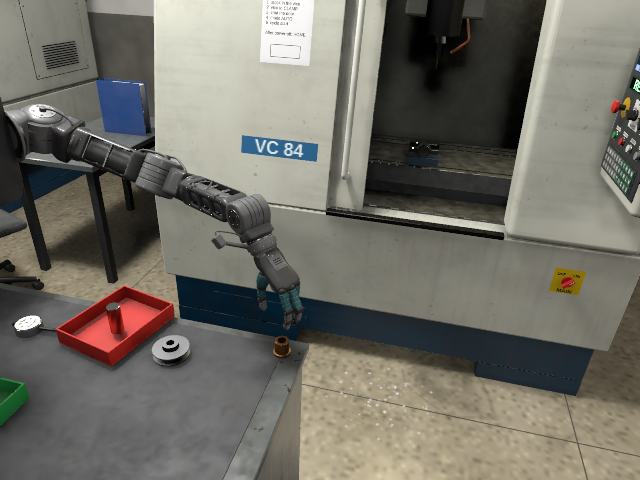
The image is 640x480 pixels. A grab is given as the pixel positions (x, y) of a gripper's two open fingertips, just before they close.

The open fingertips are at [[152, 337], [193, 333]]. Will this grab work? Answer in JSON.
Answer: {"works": false, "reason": "misses"}

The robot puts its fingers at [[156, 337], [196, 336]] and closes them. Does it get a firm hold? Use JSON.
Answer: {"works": false, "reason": "slips"}

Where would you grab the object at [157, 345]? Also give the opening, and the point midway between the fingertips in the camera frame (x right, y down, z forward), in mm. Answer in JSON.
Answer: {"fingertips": [[150, 355], [192, 347]], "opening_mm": 90, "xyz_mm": [-328, 246, 1067]}

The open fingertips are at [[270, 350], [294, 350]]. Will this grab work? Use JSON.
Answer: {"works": true}

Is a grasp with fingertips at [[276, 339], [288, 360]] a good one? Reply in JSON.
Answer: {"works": true}

